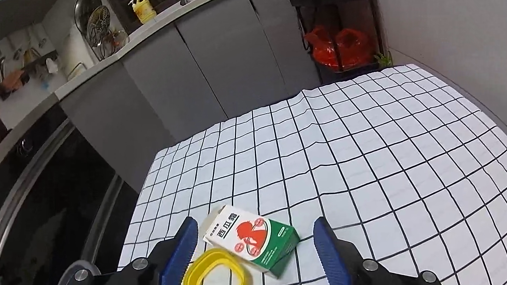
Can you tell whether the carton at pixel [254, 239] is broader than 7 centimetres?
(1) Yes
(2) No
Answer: (2)
